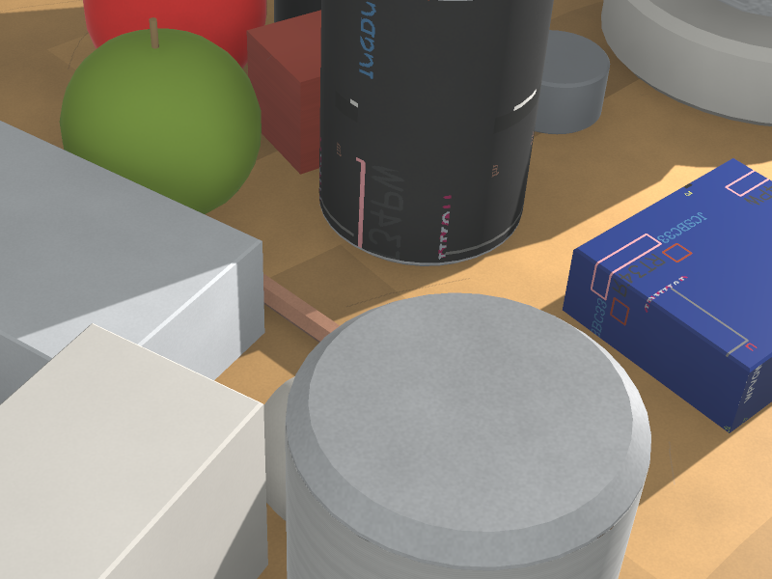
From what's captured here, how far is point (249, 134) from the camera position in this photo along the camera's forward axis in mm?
432

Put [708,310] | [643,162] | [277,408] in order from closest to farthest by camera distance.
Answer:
[277,408] → [708,310] → [643,162]

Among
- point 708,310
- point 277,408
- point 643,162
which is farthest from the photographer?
point 643,162

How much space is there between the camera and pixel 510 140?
0.42m

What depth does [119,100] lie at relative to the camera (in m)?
0.41

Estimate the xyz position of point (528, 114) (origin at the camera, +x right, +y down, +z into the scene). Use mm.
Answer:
(46, -57, 418)

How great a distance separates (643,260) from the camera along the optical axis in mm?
407

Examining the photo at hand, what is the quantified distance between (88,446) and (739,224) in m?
0.23

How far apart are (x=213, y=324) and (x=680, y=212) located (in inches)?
6.31

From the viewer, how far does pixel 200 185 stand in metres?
0.42

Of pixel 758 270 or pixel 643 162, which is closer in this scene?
pixel 758 270

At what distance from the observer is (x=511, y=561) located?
207mm

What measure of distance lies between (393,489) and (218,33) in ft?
0.99

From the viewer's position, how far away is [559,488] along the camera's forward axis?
0.21 m

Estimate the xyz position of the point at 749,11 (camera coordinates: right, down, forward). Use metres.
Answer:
(0.146, -0.112, 0.515)

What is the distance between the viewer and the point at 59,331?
0.35 metres

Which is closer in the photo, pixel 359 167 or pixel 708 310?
pixel 708 310

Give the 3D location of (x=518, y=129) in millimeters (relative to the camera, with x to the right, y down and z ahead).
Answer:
(43, -52, 416)

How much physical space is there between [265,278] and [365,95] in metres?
0.07

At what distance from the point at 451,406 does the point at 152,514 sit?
85mm

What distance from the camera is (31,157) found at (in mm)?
413

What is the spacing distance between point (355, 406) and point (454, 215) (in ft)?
0.67
